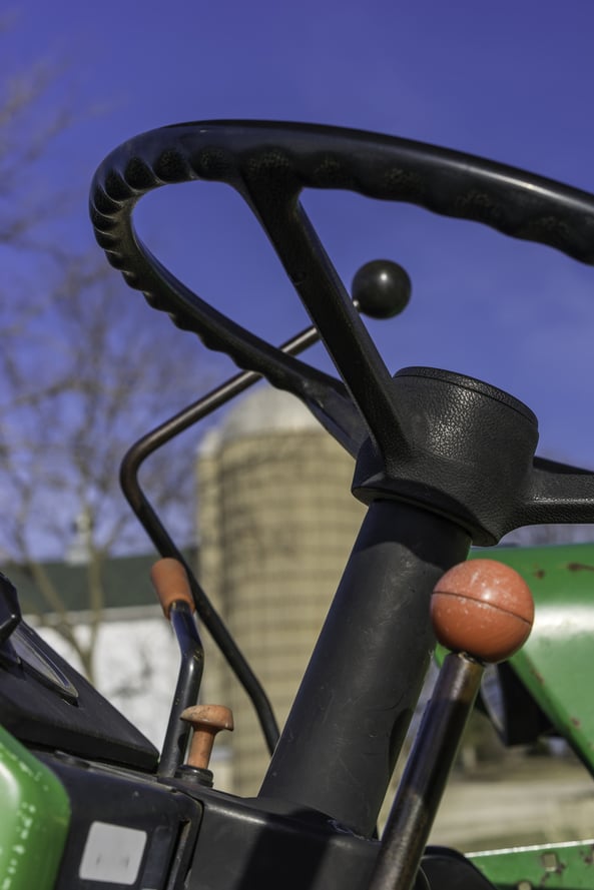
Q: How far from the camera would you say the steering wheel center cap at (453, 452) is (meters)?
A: Around 1.182 m.
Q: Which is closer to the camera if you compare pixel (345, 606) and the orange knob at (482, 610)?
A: It's the orange knob at (482, 610).
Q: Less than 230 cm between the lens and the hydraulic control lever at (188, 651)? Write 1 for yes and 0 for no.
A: 1
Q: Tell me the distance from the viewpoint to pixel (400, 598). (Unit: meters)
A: 1.206 m from the camera.
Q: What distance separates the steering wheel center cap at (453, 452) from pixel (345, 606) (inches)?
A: Just about 5.2 in.
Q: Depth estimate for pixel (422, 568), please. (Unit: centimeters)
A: 121.3 cm.
